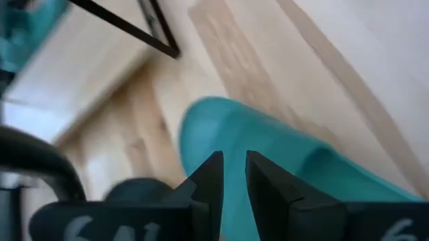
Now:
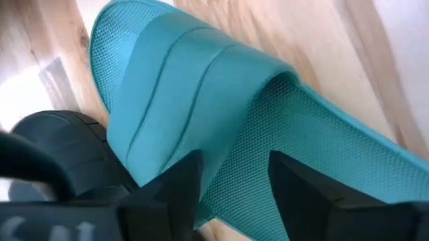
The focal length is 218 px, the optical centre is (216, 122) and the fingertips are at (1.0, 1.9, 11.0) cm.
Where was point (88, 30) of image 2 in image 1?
[169, 119]
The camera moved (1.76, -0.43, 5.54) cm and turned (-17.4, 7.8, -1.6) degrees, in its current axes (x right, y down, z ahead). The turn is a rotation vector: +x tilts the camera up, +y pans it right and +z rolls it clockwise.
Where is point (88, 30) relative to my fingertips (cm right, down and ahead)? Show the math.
In image 1: (169, 119)
Lens distortion: small
Without the rotation = (169, 119) rotated by (17.4, -7.8, 1.6) degrees = (134, 47)
Parallax in x = 134 - 88 = 46 px
Pixels from centre = 134 - 216 = -82 px
Depth = (focal length × move right - pixels from centre × move ahead) / parallax = (218 × 1.76 - (-82) × 5.54) / 46 = (383.68 - (-454.28)) / 46 = 837.96 / 46 = 18.2 cm
Right of the camera ≈ -10.8 cm
Down from the camera ≈ -7.8 cm
From the fingertips = (right, down, depth) - fingertips = (-10.8, -7.8, 18.2) - (1.0, 1.9, 11.0) = (-11.8, -9.7, 7.2) cm
Would the fingertips close on that exact spot? no
